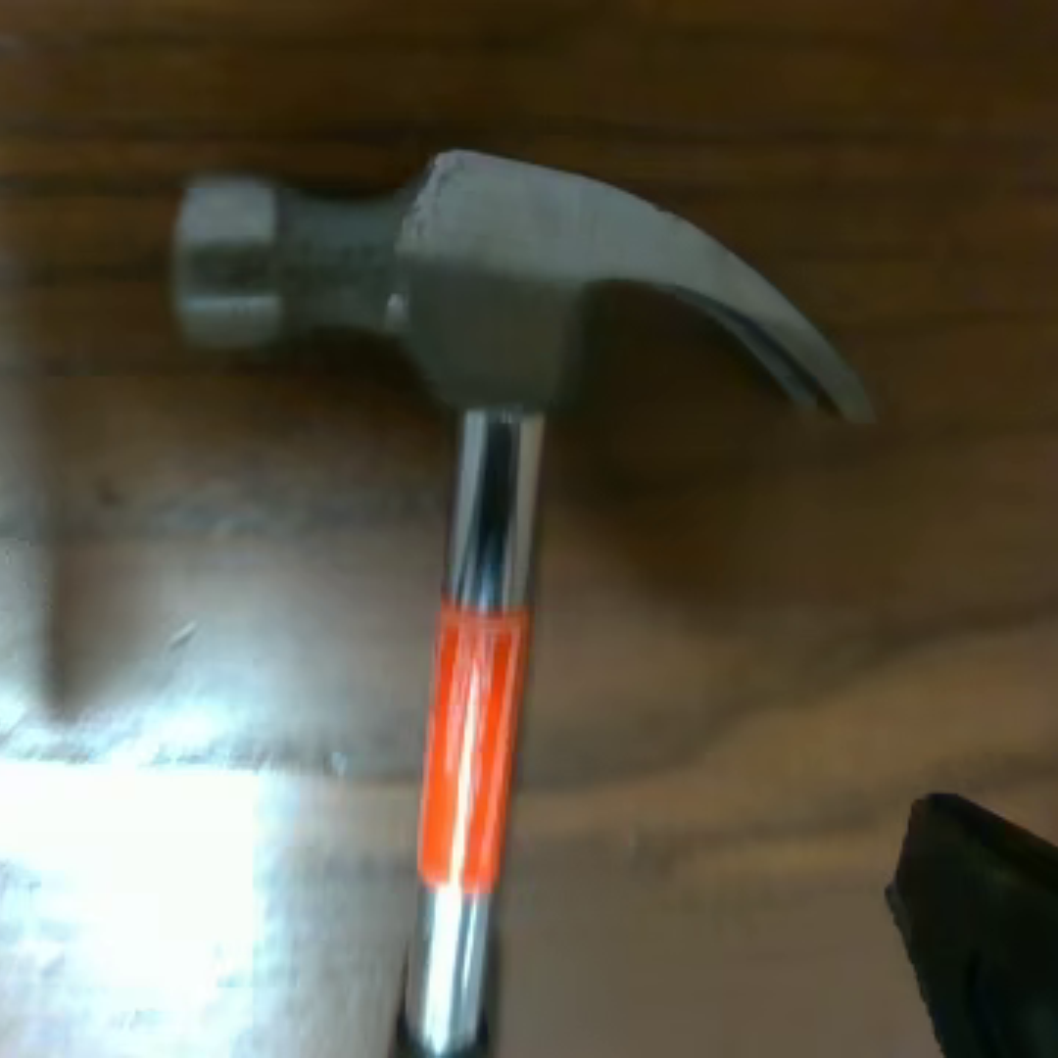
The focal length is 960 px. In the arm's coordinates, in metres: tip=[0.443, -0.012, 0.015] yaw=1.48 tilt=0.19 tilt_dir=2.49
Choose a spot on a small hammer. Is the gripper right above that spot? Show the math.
Small hammer: at (456, 265)
Where the gripper would land: (420, 806)
Error right in the picture ~ 0.003 m
Error up in the picture ~ 0.057 m
Picture right, in the arm's axes = (cos(yaw), sin(yaw)) = (cos(1.48), sin(1.48)) = (0.091, 0.996)
Picture up, in the arm's axes = (-sin(yaw), cos(yaw)) = (-0.996, 0.091)
Move = error right * picture right + error up * picture up = 0.003 * (0.091, 0.996) + 0.057 * (-0.996, 0.091) = (-0.056, 0.008) m
Target = tip + move = (0.443, -0.012) + (-0.056, 0.008) = (0.387, -0.004) m
Length of the move = sqrt((-0.056)**2 + 0.008**2) = 0.057 m
Lined up (within 0.02 m)? 0.057 >= 0.02, so no
